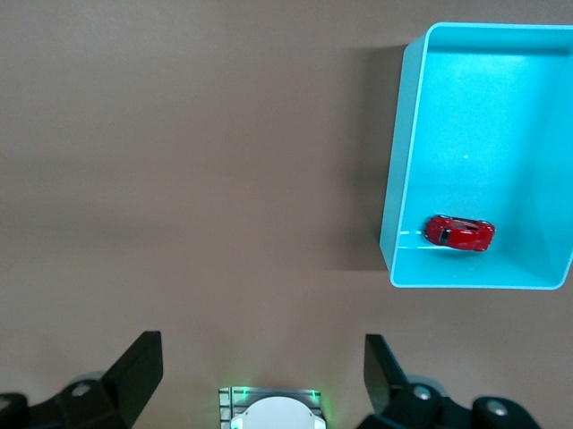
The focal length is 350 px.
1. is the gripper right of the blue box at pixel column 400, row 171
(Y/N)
N
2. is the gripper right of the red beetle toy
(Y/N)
N
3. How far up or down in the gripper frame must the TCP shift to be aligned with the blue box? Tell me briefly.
Nudge it 8cm up.
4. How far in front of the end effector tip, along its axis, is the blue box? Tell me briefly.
29cm along the approach axis.
